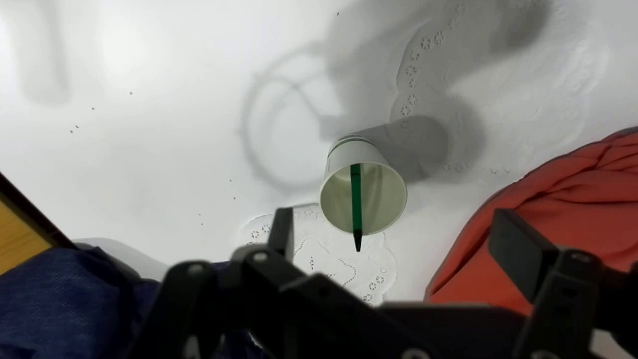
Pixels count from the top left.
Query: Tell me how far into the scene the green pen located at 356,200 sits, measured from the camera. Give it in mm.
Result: Approximately 401 millimeters
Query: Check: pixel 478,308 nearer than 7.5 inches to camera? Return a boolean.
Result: True
